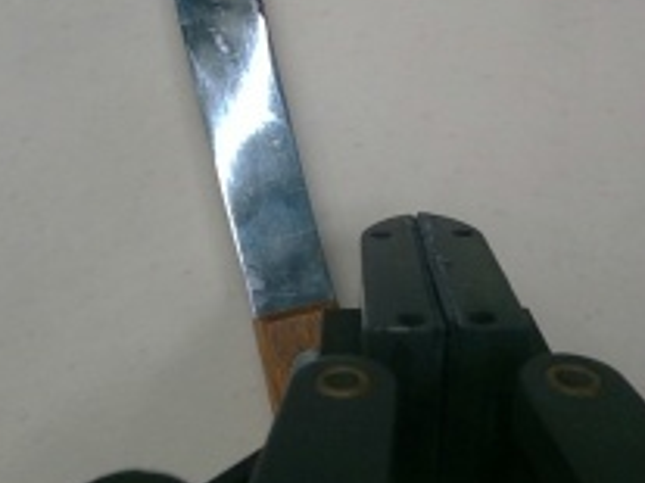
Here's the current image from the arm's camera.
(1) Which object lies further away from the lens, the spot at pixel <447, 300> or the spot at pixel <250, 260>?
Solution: The spot at pixel <250, 260>.
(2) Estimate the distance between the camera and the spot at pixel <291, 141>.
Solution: About 0.12 m.
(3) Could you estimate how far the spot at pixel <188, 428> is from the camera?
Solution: About 0.11 m.
